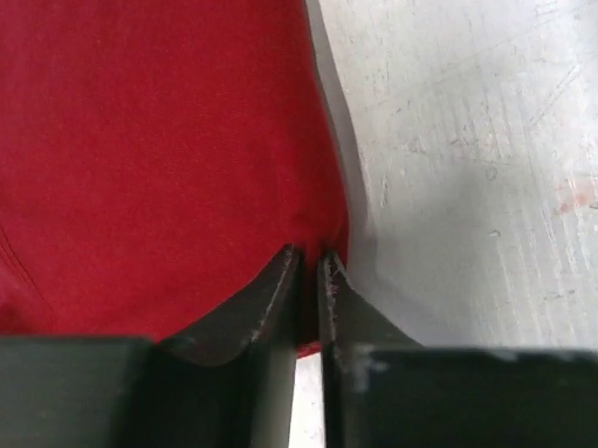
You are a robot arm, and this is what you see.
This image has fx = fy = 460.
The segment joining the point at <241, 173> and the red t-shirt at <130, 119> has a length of 5.6 cm.
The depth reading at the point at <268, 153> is 15.2 cm.
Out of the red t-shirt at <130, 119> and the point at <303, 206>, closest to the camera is the point at <303, 206>.
